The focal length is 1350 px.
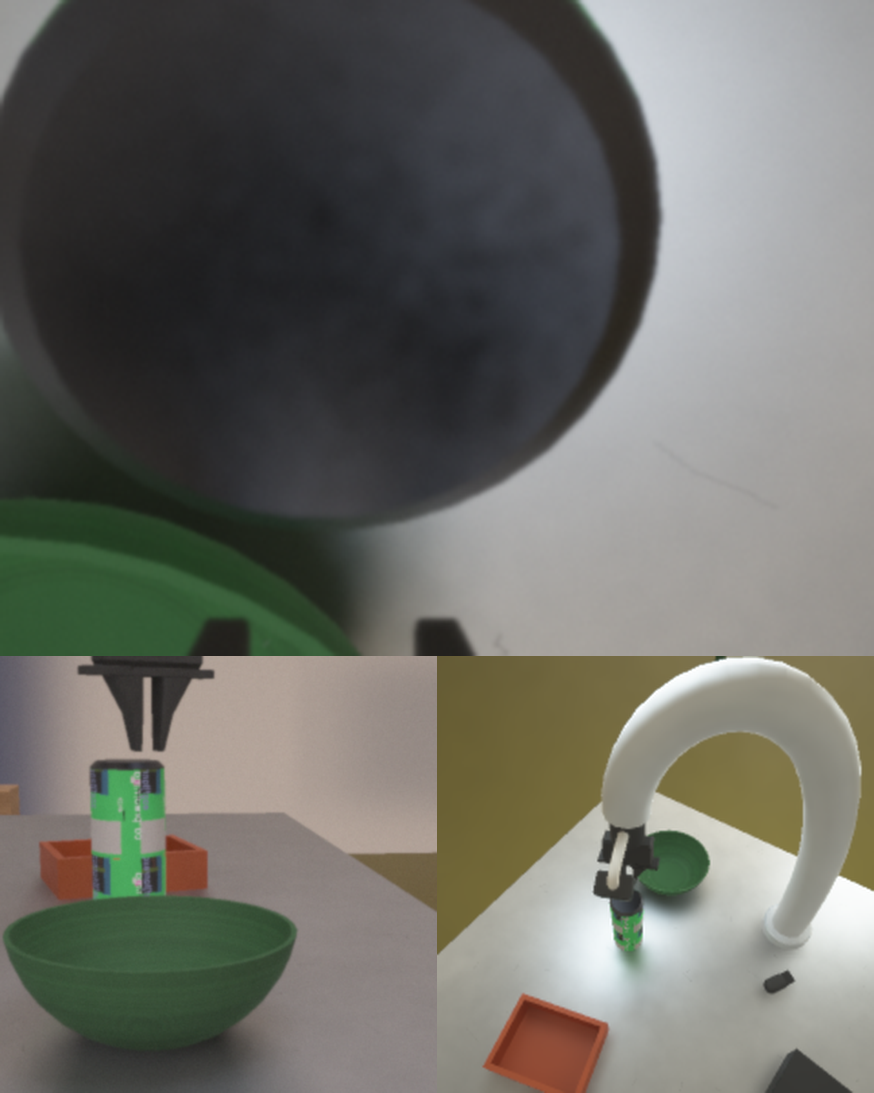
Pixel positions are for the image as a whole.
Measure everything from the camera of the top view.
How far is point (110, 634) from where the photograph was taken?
0.275 meters

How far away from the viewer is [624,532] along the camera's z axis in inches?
10.86

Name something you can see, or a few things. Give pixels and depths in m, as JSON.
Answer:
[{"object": "can", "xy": [320, 184], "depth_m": 0.099}]

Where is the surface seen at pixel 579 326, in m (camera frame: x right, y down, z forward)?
(0.011, 0.000, 0.105)

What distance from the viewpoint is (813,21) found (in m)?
0.233

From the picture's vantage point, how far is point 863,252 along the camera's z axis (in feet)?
0.827

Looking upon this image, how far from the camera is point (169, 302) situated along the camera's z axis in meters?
0.102

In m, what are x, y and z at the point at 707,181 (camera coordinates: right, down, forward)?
(0.047, -0.026, 0.244)

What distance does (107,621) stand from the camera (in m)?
0.274

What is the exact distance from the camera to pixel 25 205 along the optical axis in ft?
0.321

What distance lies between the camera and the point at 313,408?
0.107 m
